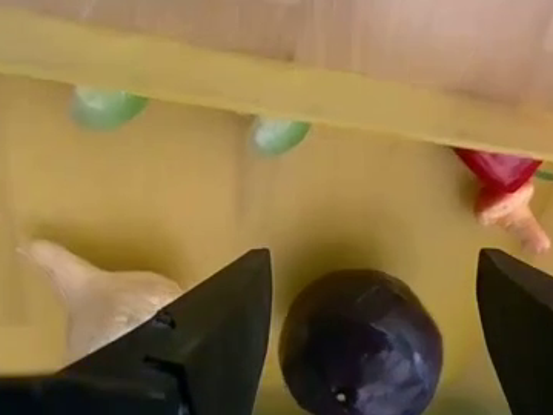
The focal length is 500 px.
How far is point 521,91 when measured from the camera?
0.637 ft

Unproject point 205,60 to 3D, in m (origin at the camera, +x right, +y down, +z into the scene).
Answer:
(-0.021, -0.045, 0.154)

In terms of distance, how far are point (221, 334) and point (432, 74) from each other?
0.15m

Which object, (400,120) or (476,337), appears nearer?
(400,120)

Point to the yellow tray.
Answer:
(304, 76)

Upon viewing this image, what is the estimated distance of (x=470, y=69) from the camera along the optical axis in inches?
7.38

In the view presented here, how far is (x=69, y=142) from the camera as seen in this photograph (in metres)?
0.19

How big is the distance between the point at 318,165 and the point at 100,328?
0.338ft

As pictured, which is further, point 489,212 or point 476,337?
point 476,337

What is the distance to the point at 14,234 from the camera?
20.6 cm

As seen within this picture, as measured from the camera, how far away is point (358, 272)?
22.3 centimetres

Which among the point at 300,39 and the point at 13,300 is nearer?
the point at 300,39

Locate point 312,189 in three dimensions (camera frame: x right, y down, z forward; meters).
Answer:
(0.015, -0.007, 0.208)

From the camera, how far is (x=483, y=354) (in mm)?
267

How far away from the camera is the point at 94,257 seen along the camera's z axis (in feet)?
0.70

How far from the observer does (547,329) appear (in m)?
0.08

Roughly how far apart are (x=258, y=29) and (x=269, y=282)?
0.350ft

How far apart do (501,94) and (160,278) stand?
0.518 ft
